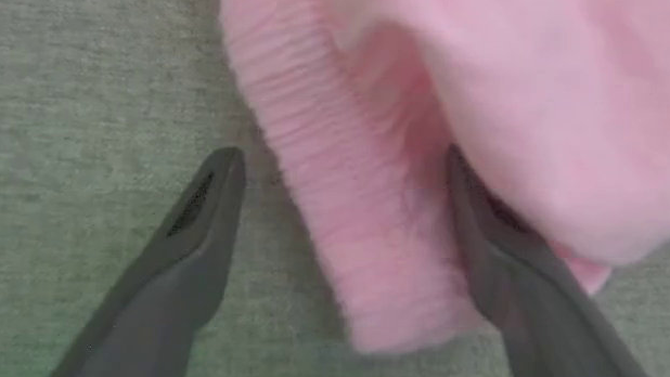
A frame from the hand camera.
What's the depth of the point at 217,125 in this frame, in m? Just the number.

0.106

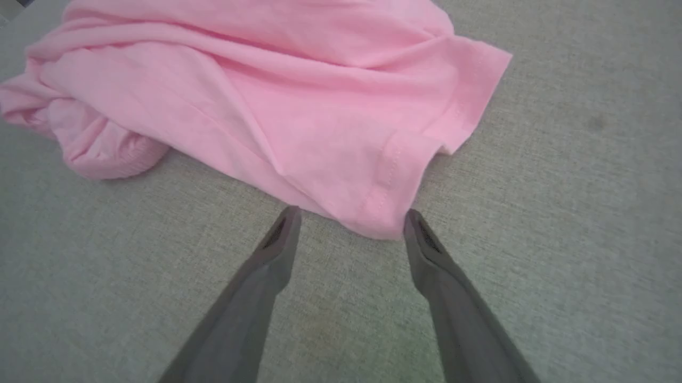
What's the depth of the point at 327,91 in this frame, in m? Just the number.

0.142

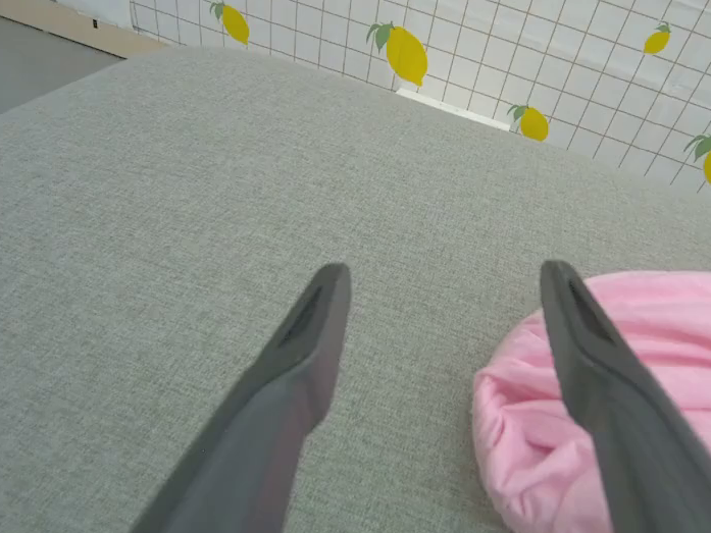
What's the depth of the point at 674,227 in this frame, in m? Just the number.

0.316

